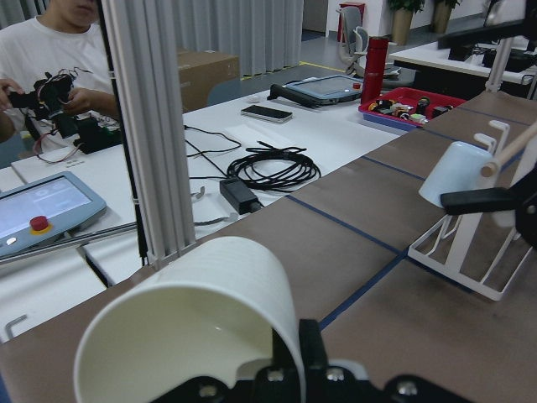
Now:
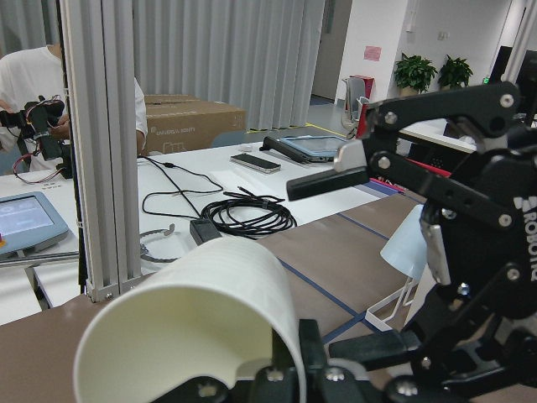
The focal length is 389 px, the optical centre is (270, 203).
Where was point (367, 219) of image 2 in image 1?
[393, 159]
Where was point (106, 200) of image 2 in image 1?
[160, 176]
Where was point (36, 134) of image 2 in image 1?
[51, 113]
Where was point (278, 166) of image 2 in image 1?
[290, 114]
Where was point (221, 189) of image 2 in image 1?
[240, 145]
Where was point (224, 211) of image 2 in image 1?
[248, 168]
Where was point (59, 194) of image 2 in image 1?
[87, 170]
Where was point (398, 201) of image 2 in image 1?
[419, 136]
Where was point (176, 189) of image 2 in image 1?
[196, 151]
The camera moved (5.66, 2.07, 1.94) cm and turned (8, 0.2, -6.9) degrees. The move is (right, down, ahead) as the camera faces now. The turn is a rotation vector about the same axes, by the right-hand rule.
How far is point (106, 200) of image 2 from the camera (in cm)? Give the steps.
Same point in image 1: (160, 176)
Lens distortion: small
With the camera's turn undone = (160, 176) rotated by (-8, -0.2, 6.9) degrees = (160, 217)
Disparity in x = 160 - 106 = 54 px
Pixels from centre = 160 - 270 = -110 px
Depth = (focal length * move right - pixels from centre * move ahead) / disparity = (389 * 5.66 - (-110) * 1.94) / 54 = (2201.74 - (-213.4)) / 54 = 2415.14 / 54 = 44.7 cm
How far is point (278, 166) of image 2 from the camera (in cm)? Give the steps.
Same point in image 1: (290, 114)
Lens distortion: small
With the camera's turn undone = (290, 114) rotated by (-8, -0.2, 6.9) degrees = (295, 173)
Disparity in x = 295 - 278 = 17 px
Pixels from centre = 295 - 270 = 25 px
Depth = (focal length * move right - pixels from centre * move ahead) / disparity = (389 * 5.66 - 25 * 1.94) / 17 = (2201.74 - 48.5) / 17 = 2153.24 / 17 = 126.7 cm
